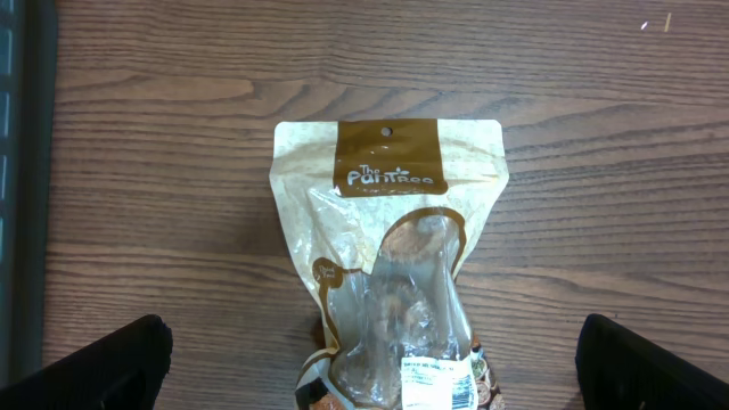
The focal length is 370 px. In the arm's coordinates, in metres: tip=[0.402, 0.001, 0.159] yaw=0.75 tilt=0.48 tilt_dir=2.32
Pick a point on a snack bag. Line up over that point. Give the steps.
Snack bag: at (388, 186)
Spot straight below the gripper: (363, 265)
Offset right in the image ~ 0.015 m
Offset up in the image ~ 0.049 m
Image right, in the arm's axes = (cos(yaw), sin(yaw)) = (cos(0.75), sin(0.75)) = (0.732, 0.682)
Image up, in the arm's axes = (-sin(yaw), cos(yaw)) = (-0.682, 0.732)
Move = offset right * image right + offset up * image up = 0.015 * (0.732, 0.682) + 0.049 * (-0.682, 0.732) = (-0.022, 0.046) m
New position = tip + move = (0.402, 0.001) + (-0.022, 0.046) = (0.380, 0.047) m
Distance to move = sqrt((-0.022)**2 + 0.046**2) = 0.051 m
Lined up already (within 0.02 m)? 0.051 >= 0.02, so no
